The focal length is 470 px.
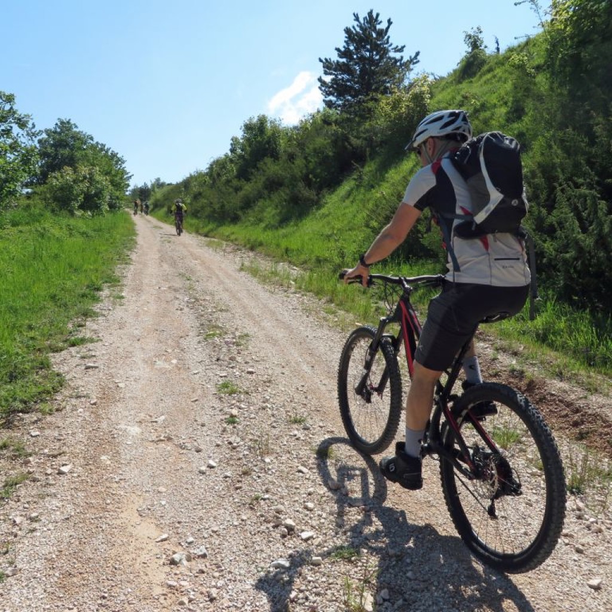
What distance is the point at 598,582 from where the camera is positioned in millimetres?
2539

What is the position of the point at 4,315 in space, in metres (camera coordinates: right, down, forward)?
(-4.79, 0.16, 7.48)

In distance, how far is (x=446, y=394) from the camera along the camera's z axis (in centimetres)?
297

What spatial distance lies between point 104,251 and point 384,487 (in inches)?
575

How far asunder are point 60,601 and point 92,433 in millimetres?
1941

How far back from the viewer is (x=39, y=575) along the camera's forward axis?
8.66 ft

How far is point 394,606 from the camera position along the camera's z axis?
2416 mm

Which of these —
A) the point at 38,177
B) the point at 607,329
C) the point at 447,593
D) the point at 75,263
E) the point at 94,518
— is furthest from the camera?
the point at 38,177

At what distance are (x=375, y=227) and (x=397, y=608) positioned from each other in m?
11.2

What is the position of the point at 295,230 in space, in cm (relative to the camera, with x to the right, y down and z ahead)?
(-43, -312, 1939)

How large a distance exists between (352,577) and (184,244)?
63.0ft

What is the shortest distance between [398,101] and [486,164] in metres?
18.6

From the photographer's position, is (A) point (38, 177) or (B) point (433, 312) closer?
(B) point (433, 312)

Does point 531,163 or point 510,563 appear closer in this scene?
point 510,563

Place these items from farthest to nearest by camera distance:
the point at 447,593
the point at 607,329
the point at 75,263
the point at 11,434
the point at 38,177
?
the point at 38,177, the point at 75,263, the point at 607,329, the point at 11,434, the point at 447,593

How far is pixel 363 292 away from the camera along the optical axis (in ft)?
32.1

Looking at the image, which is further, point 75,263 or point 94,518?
point 75,263

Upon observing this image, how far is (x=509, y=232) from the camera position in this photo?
2480 mm

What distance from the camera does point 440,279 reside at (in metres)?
2.91

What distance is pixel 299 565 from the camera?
2.72 meters

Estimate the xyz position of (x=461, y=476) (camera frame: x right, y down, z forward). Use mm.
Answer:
(947, 1038, 2859)

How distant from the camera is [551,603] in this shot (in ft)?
7.93

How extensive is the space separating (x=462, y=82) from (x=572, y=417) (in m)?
21.6
